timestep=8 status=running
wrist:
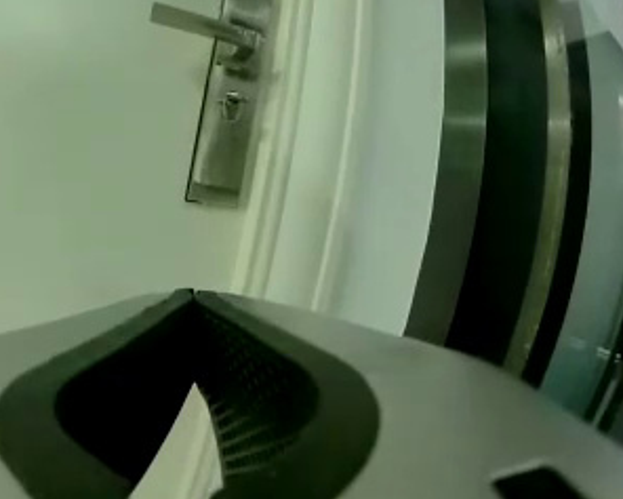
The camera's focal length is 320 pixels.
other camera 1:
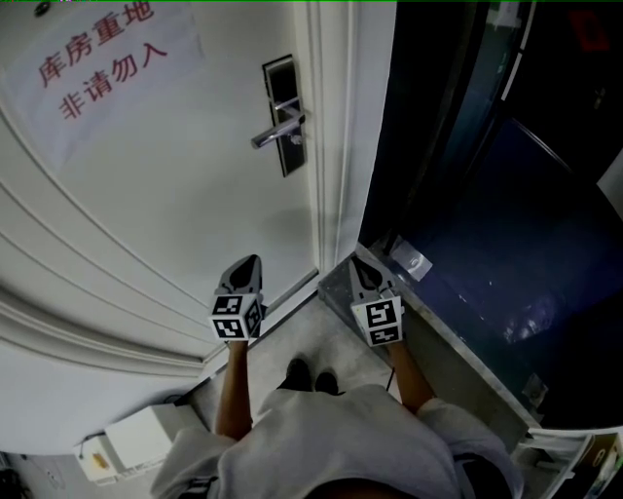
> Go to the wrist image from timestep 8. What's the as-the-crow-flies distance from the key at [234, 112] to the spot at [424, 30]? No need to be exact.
That's roughly 36 cm.
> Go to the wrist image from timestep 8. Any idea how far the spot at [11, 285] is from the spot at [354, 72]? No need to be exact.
It's about 53 cm.
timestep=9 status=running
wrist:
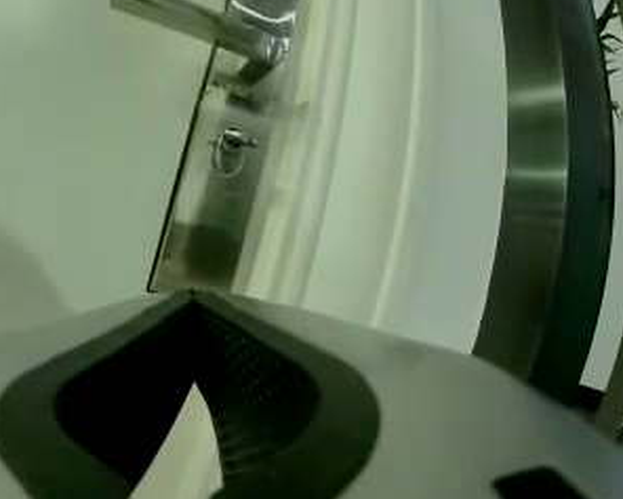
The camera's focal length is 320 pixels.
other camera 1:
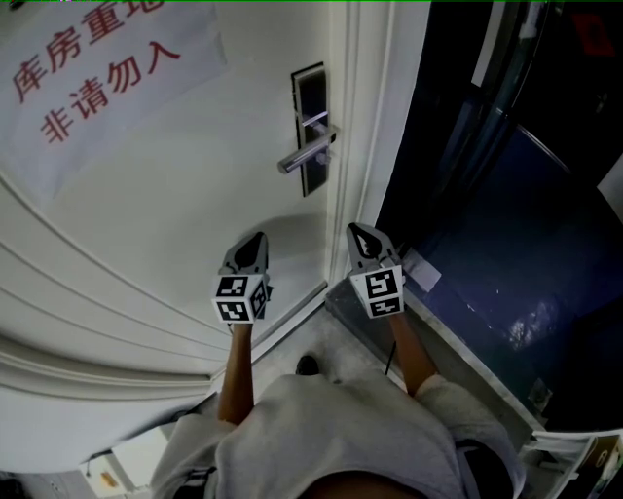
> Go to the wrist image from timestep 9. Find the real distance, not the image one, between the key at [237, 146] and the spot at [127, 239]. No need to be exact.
Estimated: 12 cm.
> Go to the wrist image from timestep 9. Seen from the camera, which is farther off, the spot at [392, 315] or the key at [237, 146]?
The spot at [392, 315] lies farther out.
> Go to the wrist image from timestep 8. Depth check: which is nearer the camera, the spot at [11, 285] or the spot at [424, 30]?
The spot at [11, 285] is nearer the lens.
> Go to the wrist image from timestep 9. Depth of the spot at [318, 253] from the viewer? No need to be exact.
Roughly 27 cm.
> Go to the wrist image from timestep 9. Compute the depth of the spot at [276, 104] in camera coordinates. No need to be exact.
The camera is 26 cm from the spot at [276, 104].
